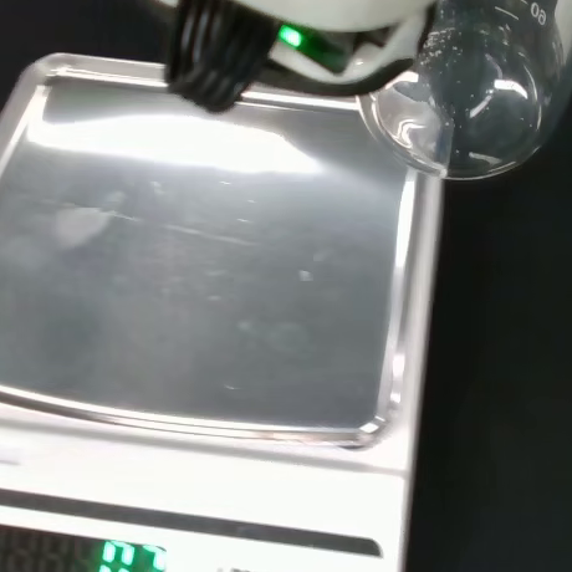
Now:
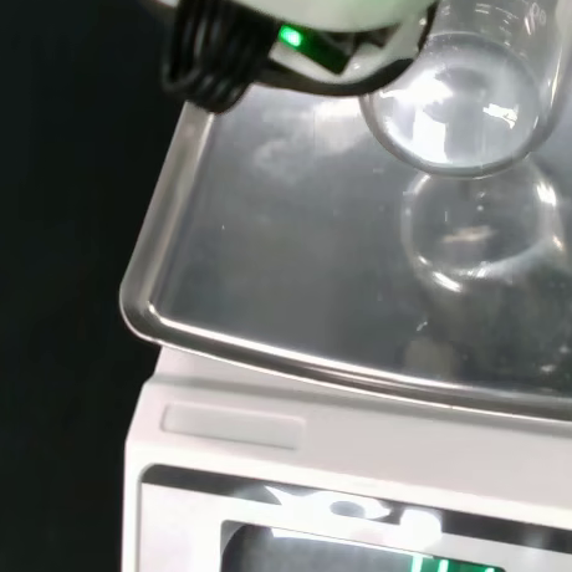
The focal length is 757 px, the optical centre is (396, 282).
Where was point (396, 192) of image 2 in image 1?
[112, 276]
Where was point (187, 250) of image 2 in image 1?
out of view
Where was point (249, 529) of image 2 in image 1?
out of view
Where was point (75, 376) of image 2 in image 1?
out of view
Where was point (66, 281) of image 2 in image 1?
out of view
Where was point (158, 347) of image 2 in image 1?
out of view
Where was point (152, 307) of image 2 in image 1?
out of view
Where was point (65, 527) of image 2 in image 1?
out of view
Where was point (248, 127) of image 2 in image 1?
[7, 224]
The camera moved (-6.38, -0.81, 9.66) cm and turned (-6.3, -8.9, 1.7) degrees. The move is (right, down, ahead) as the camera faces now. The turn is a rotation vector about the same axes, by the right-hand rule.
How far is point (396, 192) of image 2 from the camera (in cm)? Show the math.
Same point in image 1: (112, 276)
Lens distortion: small
Corrected for the turn = (112, 276) rotated by (6.3, 8.9, -1.7) degrees = (237, 201)
Disparity in x = 237 - 396 = -159 px
Pixels from centre = 237 - 396 = -159 px
Depth = (focal length * move right - pixels from centre * move ahead) / disparity = (757 * (-6.38) - (-159) * 9.66) / (-159) = (-4829.66 - (-1535.94)) / (-159) = -3293.72 / (-159) = 20.7 cm
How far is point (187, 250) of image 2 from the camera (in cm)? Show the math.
Same point in image 1: out of view, so can't triangulate
Depth by eye ~ 21.2 cm
